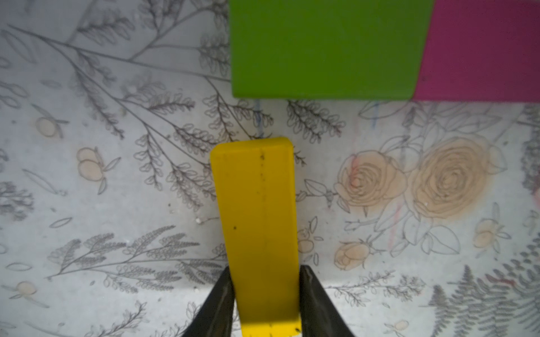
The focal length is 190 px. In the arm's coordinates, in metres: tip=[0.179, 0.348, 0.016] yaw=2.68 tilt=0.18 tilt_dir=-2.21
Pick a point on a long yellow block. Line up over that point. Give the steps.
Long yellow block: pixel (256, 219)
Where the gripper would land: (268, 276)
Gap right in the image: about -0.005 m
Gap up in the image: about 0.037 m
Image right, in the arm's axes = (cos(yaw), sin(yaw)) = (cos(2.68), sin(2.68)) = (-0.895, 0.445)
Image up, in the arm's axes = (-sin(yaw), cos(yaw)) = (-0.445, -0.895)
Move = gap right * image right + gap up * image up = -0.005 * (-0.895, 0.445) + 0.037 * (-0.445, -0.895) = (-0.012, -0.035) m
Goal = tip + move = (0.179, 0.348) + (-0.012, -0.035) = (0.167, 0.313) m
Distance to move = sqrt((-0.012)^2 + (-0.035)^2) = 0.037 m
Lined up before moving (within 0.02 m)? 0.037 >= 0.02, so no
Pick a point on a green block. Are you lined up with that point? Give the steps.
Green block: pixel (324, 47)
Where the gripper would land: (268, 276)
Gap right in the image: about 0.016 m
Gap up in the image: about 0.093 m
Image right, in the arm's axes = (cos(yaw), sin(yaw)) = (cos(2.68), sin(2.68)) = (-0.895, 0.445)
Image up, in the arm's axes = (-sin(yaw), cos(yaw)) = (-0.445, -0.895)
Move = gap right * image right + gap up * image up = 0.016 * (-0.895, 0.445) + 0.093 * (-0.445, -0.895) = (-0.056, -0.076) m
Goal = tip + move = (0.179, 0.348) + (-0.056, -0.076) = (0.123, 0.272) m
Distance to move = sqrt((-0.056)^2 + (-0.076)^2) = 0.094 m
Lined up (within 0.02 m)? 0.094 >= 0.02, so no
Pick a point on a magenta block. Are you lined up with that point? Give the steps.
Magenta block: pixel (481, 49)
Where the gripper would land: (268, 276)
Gap right in the image: about 0.069 m
Gap up in the image: about 0.093 m
Image right, in the arm's axes = (cos(yaw), sin(yaw)) = (cos(2.68), sin(2.68)) = (-0.895, 0.445)
Image up, in the arm's axes = (-sin(yaw), cos(yaw)) = (-0.445, -0.895)
Move = gap right * image right + gap up * image up = 0.069 * (-0.895, 0.445) + 0.093 * (-0.445, -0.895) = (-0.103, -0.053) m
Goal = tip + move = (0.179, 0.348) + (-0.103, -0.053) = (0.076, 0.295) m
Distance to move = sqrt((-0.103)^2 + (-0.053)^2) = 0.116 m
Lined up (within 0.02 m)? 0.116 >= 0.02, so no
